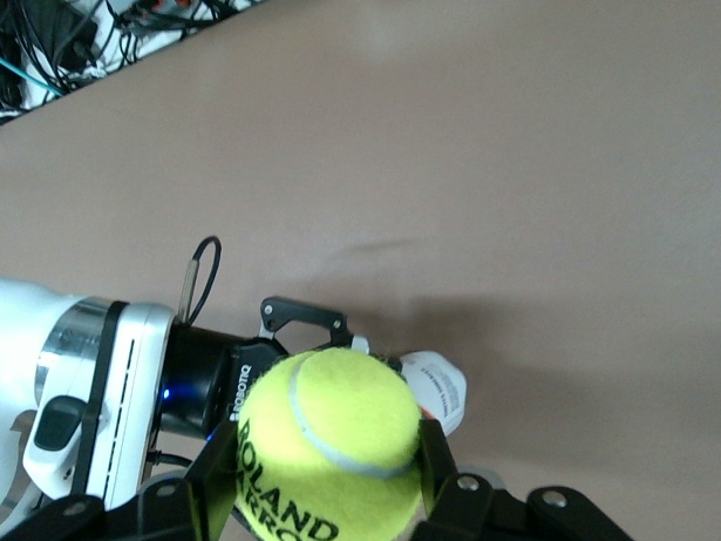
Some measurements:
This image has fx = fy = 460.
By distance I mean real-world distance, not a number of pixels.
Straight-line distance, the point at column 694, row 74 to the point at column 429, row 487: 0.349 m.
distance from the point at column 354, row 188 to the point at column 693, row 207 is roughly 0.277 m
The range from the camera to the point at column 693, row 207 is 0.317 m.
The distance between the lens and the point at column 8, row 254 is 0.804 m.
